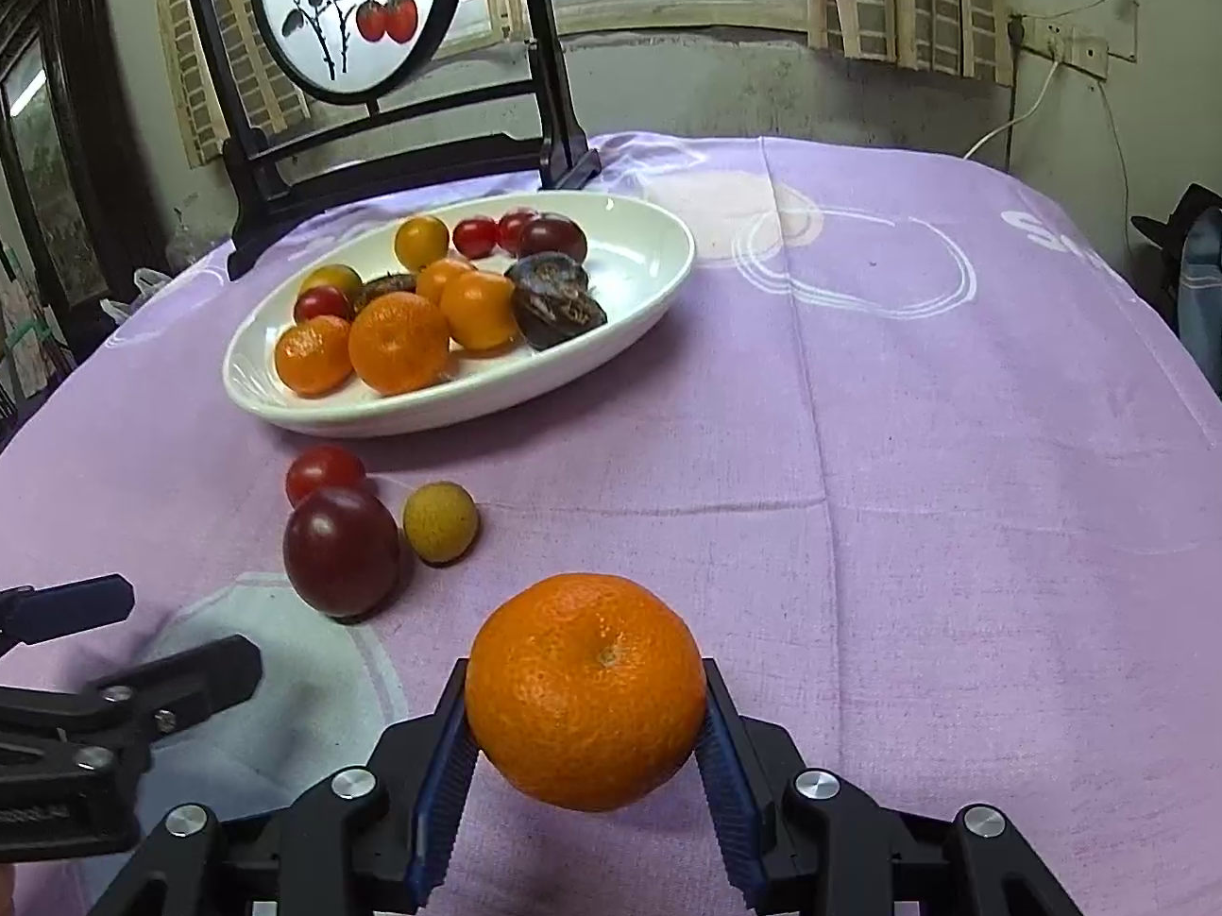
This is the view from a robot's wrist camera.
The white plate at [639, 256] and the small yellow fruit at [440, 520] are 8in apart.
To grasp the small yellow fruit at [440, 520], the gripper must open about 1in.
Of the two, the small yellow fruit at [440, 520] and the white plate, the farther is the white plate.
